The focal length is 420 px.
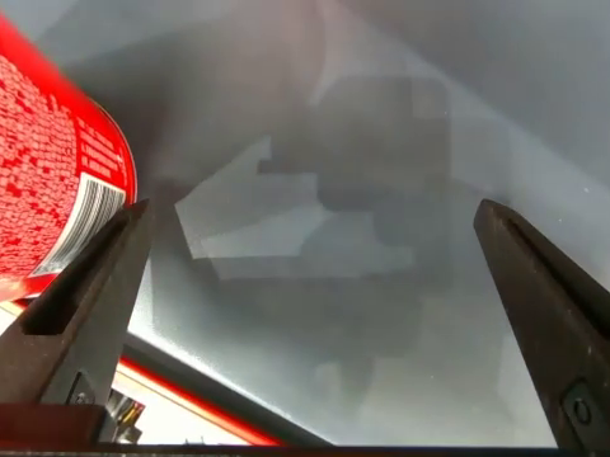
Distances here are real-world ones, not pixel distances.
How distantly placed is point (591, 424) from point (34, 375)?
0.098 metres

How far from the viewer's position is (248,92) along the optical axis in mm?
145

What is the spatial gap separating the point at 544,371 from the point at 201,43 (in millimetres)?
138

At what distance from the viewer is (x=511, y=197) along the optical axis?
16.5cm

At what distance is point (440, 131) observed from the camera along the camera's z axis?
16.0 cm

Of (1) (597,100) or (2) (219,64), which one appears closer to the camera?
(2) (219,64)

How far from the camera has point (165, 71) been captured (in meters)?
0.139

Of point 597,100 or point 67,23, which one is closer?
point 67,23

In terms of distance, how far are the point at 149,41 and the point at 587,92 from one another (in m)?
0.172

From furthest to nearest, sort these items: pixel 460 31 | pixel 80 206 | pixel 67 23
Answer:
pixel 460 31, pixel 67 23, pixel 80 206

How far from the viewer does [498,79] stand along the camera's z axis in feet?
0.550

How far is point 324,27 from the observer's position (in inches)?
6.01

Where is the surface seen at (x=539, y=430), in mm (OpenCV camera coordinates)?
(87, 76, 161)

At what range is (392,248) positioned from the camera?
0.502 ft

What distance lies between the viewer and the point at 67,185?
3.68 inches

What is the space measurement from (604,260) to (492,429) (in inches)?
3.17

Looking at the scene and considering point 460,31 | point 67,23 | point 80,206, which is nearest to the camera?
point 80,206

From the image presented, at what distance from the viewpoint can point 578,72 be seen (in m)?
0.176

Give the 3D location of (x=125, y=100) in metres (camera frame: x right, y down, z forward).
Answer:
(-0.059, -0.042, 0.135)

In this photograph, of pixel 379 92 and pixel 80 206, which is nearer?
pixel 80 206

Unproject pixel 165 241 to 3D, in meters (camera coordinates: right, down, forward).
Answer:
(-0.045, 0.004, 0.135)

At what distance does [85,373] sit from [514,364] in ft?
0.483

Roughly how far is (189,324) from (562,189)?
0.151m
